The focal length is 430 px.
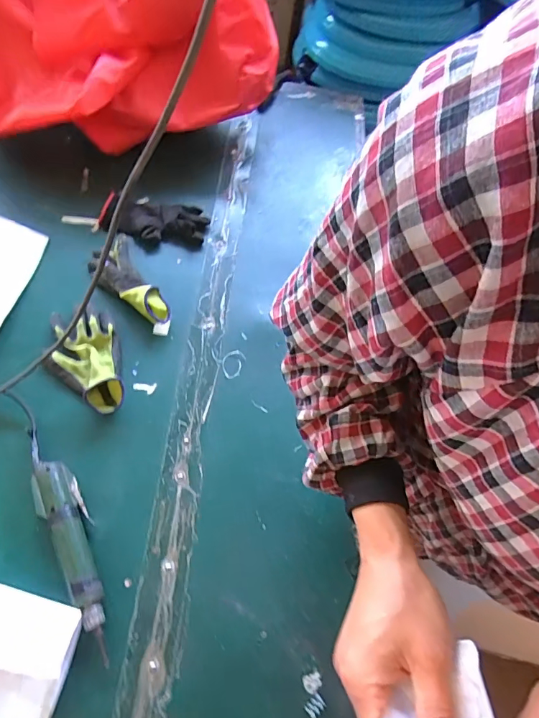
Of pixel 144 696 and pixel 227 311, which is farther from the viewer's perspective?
pixel 227 311

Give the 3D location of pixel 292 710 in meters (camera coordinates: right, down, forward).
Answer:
(0.023, 0.415, 0.510)

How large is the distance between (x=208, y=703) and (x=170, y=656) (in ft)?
0.22

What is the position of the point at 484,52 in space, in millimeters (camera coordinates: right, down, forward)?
(76, -111, 169)

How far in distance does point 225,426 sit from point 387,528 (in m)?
0.37

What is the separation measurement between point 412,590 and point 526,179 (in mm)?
246

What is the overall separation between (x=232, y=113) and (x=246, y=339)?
18.20 inches

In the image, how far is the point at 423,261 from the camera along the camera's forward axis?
191 millimetres

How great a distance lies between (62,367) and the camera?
627 mm

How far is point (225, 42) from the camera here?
0.77 m

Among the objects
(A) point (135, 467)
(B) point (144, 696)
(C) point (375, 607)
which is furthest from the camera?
(A) point (135, 467)

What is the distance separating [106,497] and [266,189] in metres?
0.66

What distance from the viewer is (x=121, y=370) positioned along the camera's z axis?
654 mm

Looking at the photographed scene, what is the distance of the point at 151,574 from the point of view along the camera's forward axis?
1.796 ft

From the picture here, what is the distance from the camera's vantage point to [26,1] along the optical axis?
700 millimetres

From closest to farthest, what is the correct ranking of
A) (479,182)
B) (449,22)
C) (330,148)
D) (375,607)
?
(479,182), (375,607), (330,148), (449,22)

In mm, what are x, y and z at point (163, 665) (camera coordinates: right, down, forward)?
(-131, 370, 504)

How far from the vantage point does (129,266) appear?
72.5cm

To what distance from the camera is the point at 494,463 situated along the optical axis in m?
0.23

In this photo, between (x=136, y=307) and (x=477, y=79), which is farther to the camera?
(x=136, y=307)

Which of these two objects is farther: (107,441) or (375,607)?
(107,441)

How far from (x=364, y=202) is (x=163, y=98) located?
30.74 inches

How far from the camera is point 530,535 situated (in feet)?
0.80
